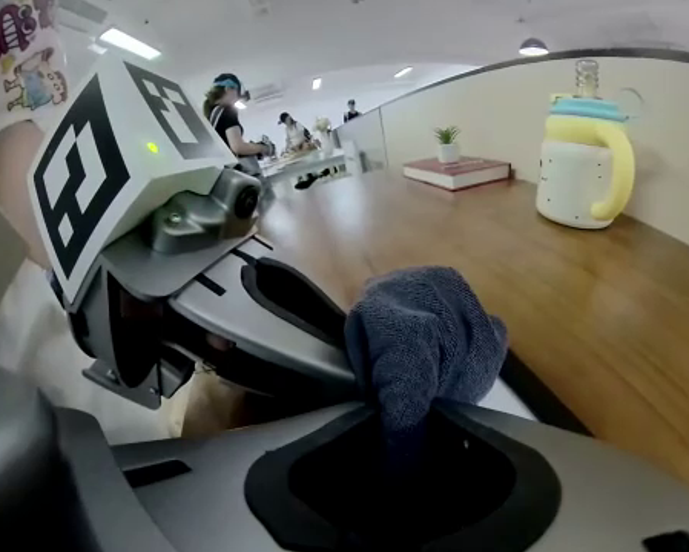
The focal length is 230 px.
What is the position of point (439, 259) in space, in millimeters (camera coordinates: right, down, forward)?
(100, -18, 230)

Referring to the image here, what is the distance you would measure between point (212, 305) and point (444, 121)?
2.630 feet

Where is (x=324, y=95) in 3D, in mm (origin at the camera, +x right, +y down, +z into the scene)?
(-598, -3706, 4249)

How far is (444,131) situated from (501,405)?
22.76 inches

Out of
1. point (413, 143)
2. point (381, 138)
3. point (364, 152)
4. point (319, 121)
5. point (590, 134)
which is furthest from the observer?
point (319, 121)

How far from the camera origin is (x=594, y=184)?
157 mm

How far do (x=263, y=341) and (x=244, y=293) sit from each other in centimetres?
2.5

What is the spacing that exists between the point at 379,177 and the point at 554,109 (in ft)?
1.75

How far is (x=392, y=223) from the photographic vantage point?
0.35m

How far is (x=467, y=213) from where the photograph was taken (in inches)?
12.20

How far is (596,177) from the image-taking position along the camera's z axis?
152 mm

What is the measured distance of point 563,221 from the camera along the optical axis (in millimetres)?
207

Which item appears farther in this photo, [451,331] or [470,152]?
[470,152]

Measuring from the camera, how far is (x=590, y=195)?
0.543 feet

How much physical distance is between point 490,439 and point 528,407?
0.173 feet

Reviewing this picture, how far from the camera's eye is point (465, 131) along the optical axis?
20.73 inches

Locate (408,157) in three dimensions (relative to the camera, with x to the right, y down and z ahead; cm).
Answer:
(26.3, -53.3, 93.7)

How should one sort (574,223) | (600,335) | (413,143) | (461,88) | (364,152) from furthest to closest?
1. (364,152)
2. (413,143)
3. (461,88)
4. (574,223)
5. (600,335)

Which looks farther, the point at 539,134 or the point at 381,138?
the point at 381,138

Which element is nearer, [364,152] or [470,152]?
[470,152]

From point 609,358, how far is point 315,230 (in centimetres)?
42.0

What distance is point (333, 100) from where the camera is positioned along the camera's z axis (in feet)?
14.03

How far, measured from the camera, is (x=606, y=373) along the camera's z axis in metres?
0.07
